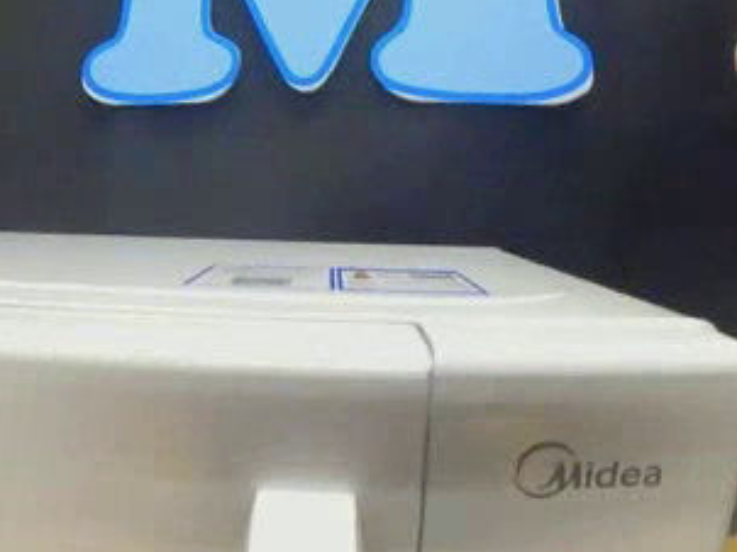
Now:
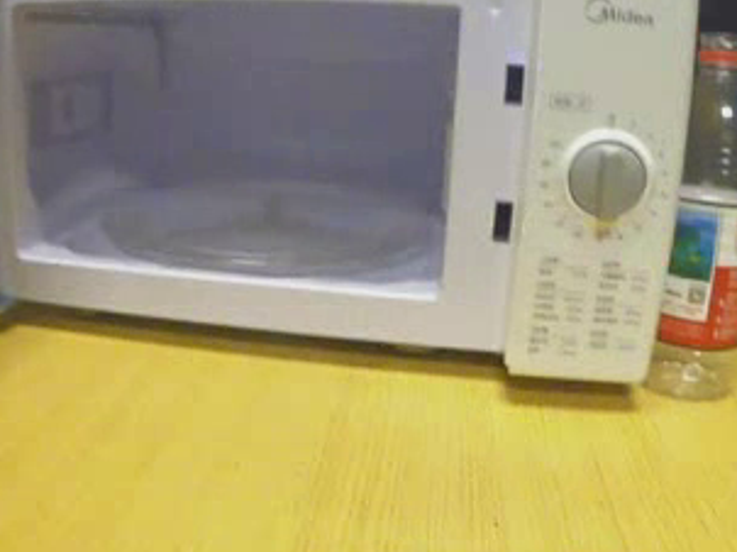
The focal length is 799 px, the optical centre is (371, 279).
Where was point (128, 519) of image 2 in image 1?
out of view
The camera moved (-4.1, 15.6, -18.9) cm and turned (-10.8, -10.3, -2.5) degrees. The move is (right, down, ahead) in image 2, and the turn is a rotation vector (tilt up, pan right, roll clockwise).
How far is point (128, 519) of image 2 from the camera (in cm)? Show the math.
Match in image 1: out of view, so can't triangulate
Estimated depth ≈ 28.0 cm
